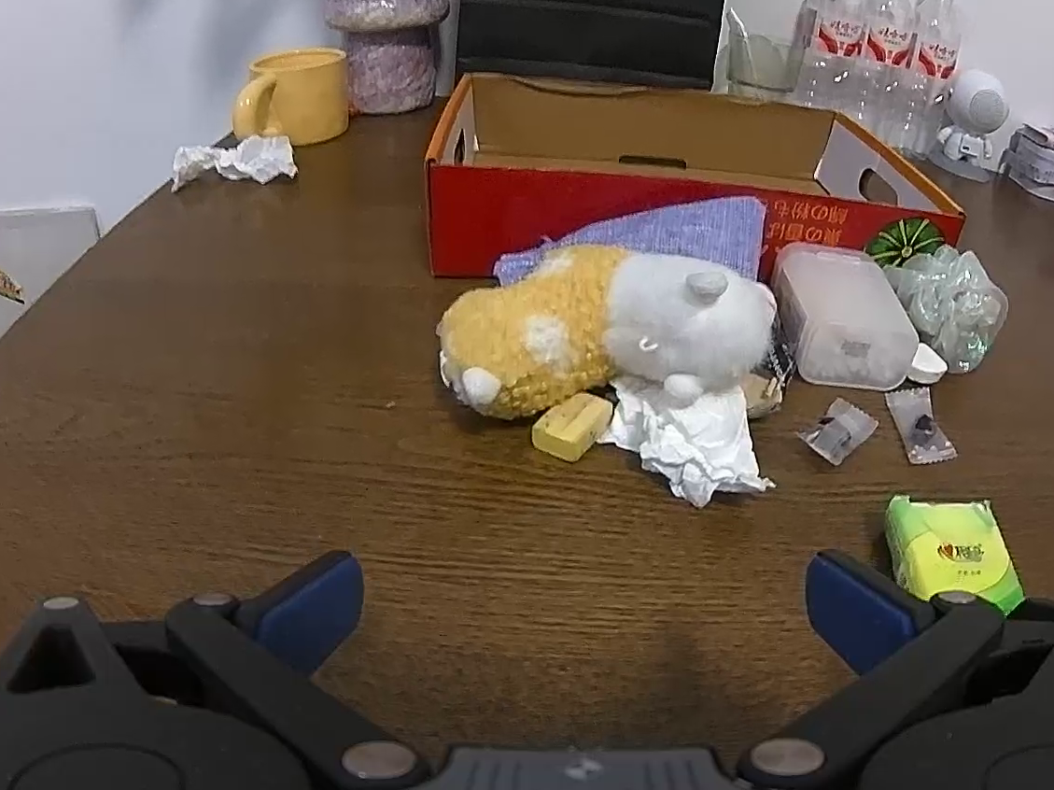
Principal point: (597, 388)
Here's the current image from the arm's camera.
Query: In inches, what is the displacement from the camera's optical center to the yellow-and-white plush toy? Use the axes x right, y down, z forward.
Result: (0.0, -0.8, 11.2)
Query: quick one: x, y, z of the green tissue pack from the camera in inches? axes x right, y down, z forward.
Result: (5.5, 2.5, 9.3)
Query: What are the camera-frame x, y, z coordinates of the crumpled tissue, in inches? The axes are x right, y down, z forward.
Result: (1.7, 0.8, 10.7)
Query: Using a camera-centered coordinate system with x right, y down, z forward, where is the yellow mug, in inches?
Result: (-10.2, -10.3, 21.9)
